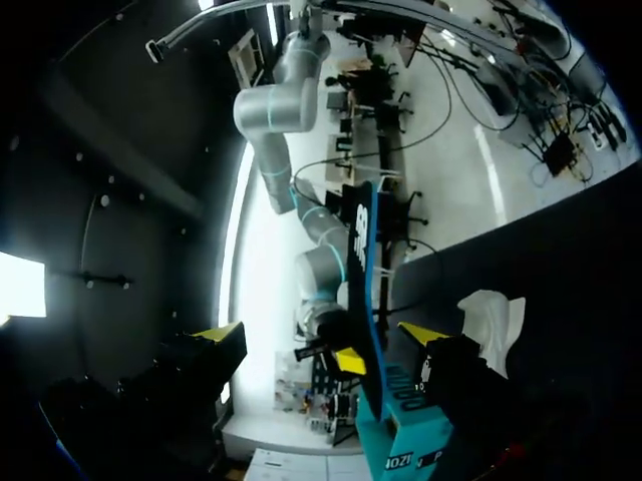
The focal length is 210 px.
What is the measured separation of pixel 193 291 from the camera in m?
2.94

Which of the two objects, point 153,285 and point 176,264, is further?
point 176,264

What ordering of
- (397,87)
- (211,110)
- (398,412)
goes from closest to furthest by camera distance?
(398,412) → (397,87) → (211,110)

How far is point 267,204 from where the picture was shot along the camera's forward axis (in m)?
3.45

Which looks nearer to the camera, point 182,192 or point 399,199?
point 182,192

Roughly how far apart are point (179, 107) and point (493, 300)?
144.33 inches

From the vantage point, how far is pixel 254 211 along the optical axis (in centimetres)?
343.7

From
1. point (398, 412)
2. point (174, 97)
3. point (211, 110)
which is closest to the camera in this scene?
point (398, 412)

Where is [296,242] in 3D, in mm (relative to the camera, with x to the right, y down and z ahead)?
(-392, -65, 3306)

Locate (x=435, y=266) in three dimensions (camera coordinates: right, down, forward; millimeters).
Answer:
(344, 60, 571)

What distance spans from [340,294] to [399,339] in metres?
2.41

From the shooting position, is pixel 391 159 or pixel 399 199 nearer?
pixel 399 199

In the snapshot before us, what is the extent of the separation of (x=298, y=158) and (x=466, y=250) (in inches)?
142.64

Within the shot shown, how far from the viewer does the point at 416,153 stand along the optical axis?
2.29 metres

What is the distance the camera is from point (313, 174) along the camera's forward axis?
351.9 cm

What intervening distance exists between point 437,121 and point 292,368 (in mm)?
3598

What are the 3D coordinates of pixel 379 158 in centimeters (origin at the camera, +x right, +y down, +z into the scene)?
(104.4, -156.9, 347.7)

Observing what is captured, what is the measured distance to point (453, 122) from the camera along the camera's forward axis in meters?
1.41

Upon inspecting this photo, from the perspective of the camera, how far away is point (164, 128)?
194.6 centimetres

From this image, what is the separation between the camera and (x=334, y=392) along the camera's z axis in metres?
2.49

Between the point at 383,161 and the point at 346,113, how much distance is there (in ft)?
4.25

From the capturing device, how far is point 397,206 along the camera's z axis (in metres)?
2.32

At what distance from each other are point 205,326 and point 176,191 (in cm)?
217.6
